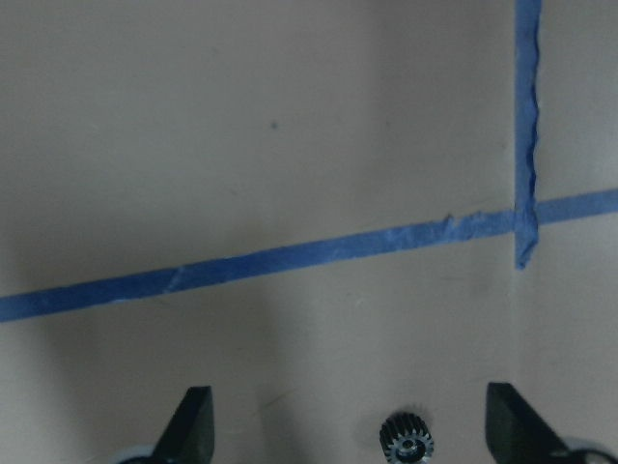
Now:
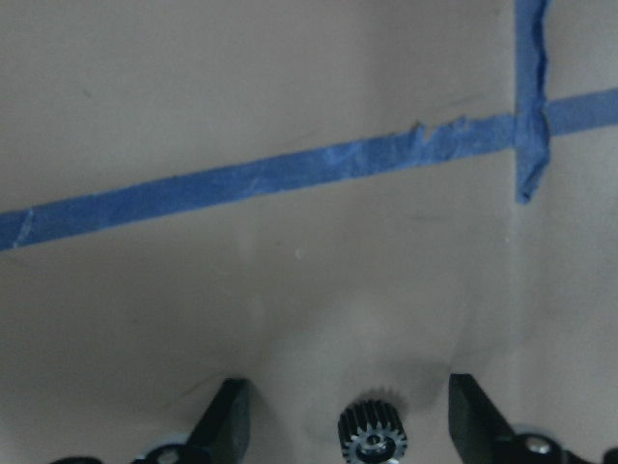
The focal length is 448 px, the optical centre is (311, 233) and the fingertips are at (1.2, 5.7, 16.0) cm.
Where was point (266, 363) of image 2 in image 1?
[329, 383]
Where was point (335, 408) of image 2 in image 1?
[378, 420]
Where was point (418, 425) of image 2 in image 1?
[440, 434]
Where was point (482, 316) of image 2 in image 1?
[489, 350]
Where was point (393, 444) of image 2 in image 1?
[423, 447]
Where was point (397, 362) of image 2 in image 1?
[426, 384]
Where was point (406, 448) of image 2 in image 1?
[432, 450]
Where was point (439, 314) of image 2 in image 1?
[459, 348]
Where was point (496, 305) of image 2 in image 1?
[500, 343]
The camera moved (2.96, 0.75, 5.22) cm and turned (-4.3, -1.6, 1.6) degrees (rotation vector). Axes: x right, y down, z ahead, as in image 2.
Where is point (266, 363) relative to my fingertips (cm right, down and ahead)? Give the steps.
In image 1: (329, 383)
Lens distortion: small
Without the rotation = (329, 383) rotated by (4.3, 1.6, -1.6) degrees = (345, 346)
Disparity in x = 345 - 266 = 79 px
Pixels from centre = 345 - 311 = 34 px
Depth = (focal length * move right - pixels from centre * move ahead) / disparity = (448 * 2.96 - 34 * 5.22) / 79 = (1326.08 - 177.48) / 79 = 1148.6 / 79 = 14.5 cm
Right of the camera = (x - centre x) * depth / focal length = (266 - 311) * 14.5 / 448 = -1.5 cm
Down from the camera = (y - centre y) * depth / focal length = (363 - 233) * 14.5 / 448 = 4.2 cm
From the fingertips = (right, down, depth) - fingertips = (-1.5, 4.2, 14.5) - (1.2, 5.7, 16.0) = (-2.7, -1.5, -1.5) cm
Would closing now pinch that exact spot? maybe
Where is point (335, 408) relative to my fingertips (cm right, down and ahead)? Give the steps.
In image 1: (378, 420)
Lens distortion: small
Without the rotation = (378, 420) rotated by (4.3, 1.6, -1.6) degrees = (393, 380)
Disparity in x = 393 - 335 = 58 px
Pixels from centre = 393 - 311 = 82 px
Depth = (focal length * move right - pixels from centre * move ahead) / disparity = (448 * 2.96 - 82 * 5.22) / 58 = (1326.08 - 428.04) / 58 = 898.04 / 58 = 15.5 cm
Right of the camera = (x - centre x) * depth / focal length = (335 - 311) * 15.5 / 448 = 0.8 cm
Down from the camera = (y - centre y) * depth / focal length = (408 - 233) * 15.5 / 448 = 6.1 cm
From the fingertips = (right, down, depth) - fingertips = (0.8, 6.1, 15.5) - (1.2, 5.7, 16.0) = (-0.4, 0.4, -0.5) cm
Would closing now pinch that exact spot? yes
